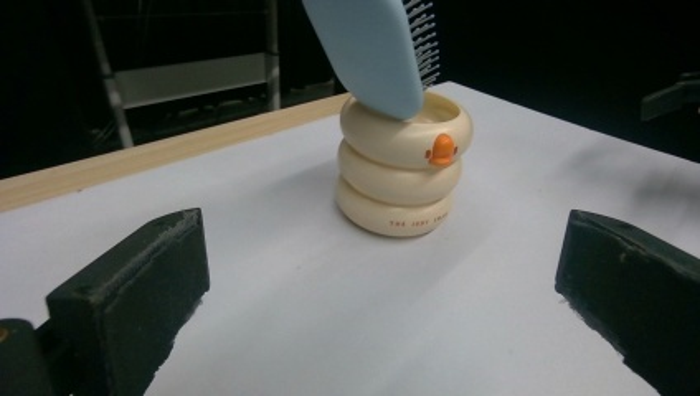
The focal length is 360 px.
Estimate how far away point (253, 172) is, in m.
0.360
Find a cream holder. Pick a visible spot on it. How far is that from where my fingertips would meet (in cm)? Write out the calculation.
Where the fingertips would meet: at (380, 221), depth: about 11.4 cm
Cream holder: at (400, 162), depth: about 25.1 cm
Ahead = object depth - fingertip depth = 25.1 - 11.4 = 13.7 cm
Right of the fingertips: about 2.5 cm
Down from the fingertips: about -3.2 cm
Straight-line distance = sqrt(ahead^2 + right^2 + down^2) = sqrt(13.7^2 + 2.5^2 + (-3.2)^2) = 14.3 cm
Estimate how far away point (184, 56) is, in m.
1.604
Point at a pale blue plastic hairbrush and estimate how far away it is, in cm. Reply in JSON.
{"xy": [375, 33], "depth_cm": 18.5}
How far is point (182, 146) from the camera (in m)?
0.428
